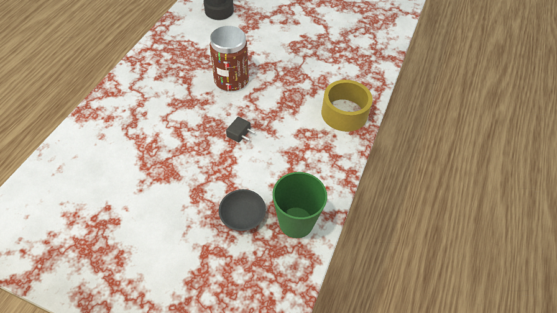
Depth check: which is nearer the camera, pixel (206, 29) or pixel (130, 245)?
pixel (130, 245)
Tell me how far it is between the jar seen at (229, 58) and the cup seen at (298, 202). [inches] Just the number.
11.9
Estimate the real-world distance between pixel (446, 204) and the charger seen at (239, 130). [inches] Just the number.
37.2
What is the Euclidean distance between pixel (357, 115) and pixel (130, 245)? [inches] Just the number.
17.7
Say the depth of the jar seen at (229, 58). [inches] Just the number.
31.5
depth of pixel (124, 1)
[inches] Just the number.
81.3
